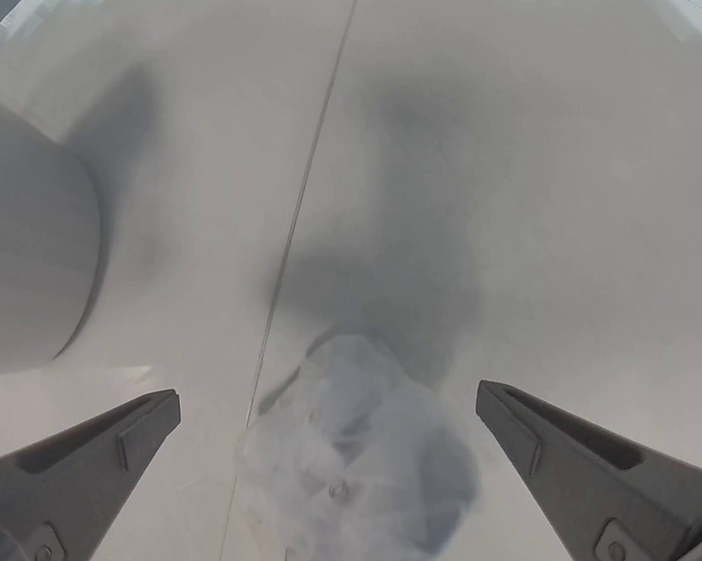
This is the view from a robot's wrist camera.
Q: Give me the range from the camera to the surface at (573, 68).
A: About 0.175 meters
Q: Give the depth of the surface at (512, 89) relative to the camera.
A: About 0.179 meters
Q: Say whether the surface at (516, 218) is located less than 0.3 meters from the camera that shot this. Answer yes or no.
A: Yes
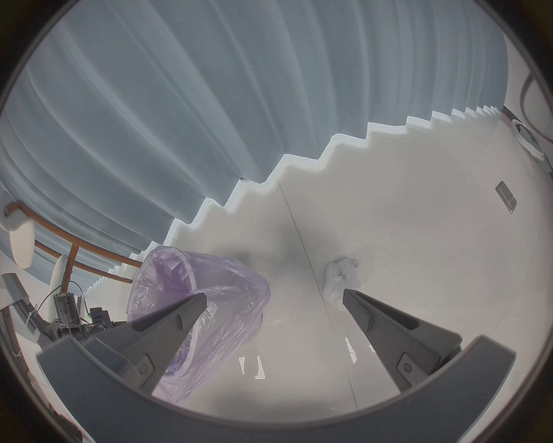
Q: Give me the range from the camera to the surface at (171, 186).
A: About 0.471 meters
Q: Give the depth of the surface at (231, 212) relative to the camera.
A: About 0.549 meters
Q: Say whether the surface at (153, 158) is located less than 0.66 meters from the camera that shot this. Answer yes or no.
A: Yes
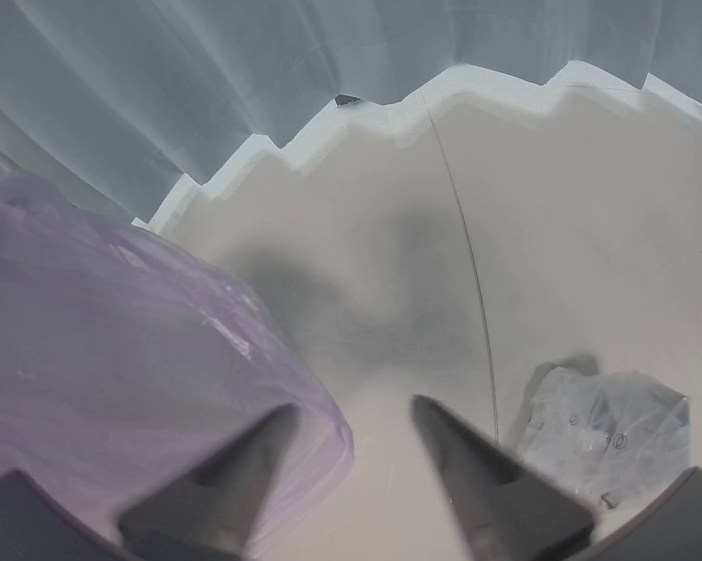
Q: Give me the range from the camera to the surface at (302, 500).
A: About 0.167 meters
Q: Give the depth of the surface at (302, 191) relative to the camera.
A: About 0.319 meters
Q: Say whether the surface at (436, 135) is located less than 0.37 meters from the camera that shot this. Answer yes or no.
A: Yes
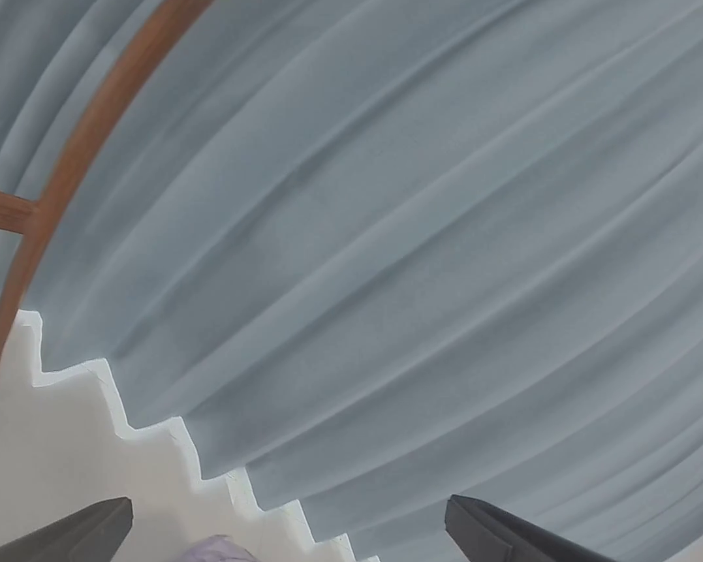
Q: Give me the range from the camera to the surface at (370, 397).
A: About 0.618 meters
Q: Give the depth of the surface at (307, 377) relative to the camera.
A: About 0.552 meters
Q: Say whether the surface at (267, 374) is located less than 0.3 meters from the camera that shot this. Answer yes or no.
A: No
